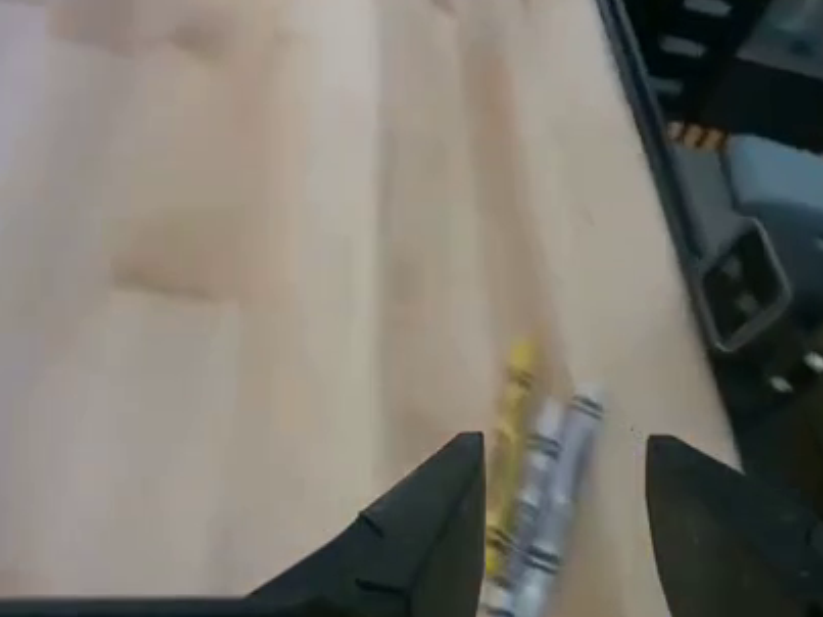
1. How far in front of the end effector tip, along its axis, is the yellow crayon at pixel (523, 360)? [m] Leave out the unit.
0.139
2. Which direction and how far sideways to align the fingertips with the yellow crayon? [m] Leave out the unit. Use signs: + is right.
-0.005
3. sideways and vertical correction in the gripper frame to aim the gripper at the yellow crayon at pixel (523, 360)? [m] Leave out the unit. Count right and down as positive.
(-0.005, 0.036)
